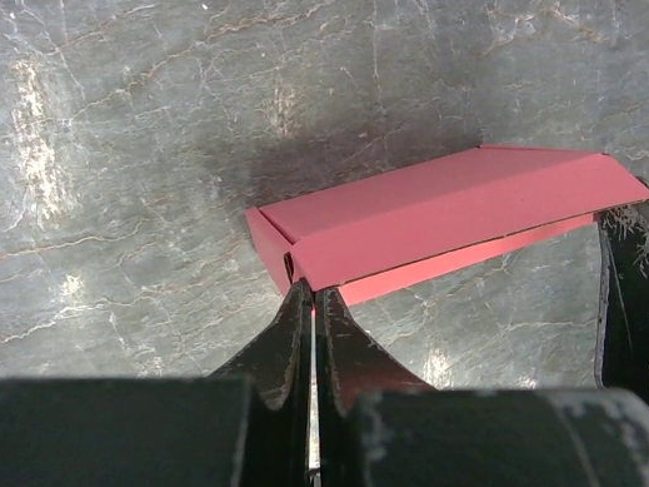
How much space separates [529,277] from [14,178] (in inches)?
10.73

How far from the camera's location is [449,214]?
0.166 meters

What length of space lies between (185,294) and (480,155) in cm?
15.3

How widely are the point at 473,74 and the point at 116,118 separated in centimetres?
16.6

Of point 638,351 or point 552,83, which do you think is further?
point 552,83

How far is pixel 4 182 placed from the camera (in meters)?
0.191

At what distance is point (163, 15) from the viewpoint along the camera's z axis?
18.8 cm

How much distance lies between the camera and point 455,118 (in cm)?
24.3

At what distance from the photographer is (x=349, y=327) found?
109 mm

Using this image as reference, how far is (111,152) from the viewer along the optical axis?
200mm

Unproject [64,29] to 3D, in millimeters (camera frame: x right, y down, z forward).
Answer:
(-97, -80, 180)

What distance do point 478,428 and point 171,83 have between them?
196mm

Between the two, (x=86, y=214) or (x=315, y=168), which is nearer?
(x=86, y=214)

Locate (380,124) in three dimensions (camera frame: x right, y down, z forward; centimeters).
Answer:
(2.7, -5.7, 23.2)

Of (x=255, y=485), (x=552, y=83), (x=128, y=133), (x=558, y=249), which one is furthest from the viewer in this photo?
(x=558, y=249)

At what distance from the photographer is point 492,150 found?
23.6 cm

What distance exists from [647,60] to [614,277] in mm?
158

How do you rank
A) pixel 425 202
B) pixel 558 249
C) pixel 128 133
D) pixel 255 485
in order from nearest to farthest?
pixel 255 485, pixel 425 202, pixel 128 133, pixel 558 249

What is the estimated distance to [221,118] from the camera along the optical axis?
0.685 feet

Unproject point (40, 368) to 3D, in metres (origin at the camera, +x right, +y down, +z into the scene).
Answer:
(-0.129, 0.057, 0.222)

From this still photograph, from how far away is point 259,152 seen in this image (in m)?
0.219

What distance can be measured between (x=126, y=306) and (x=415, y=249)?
13.9cm
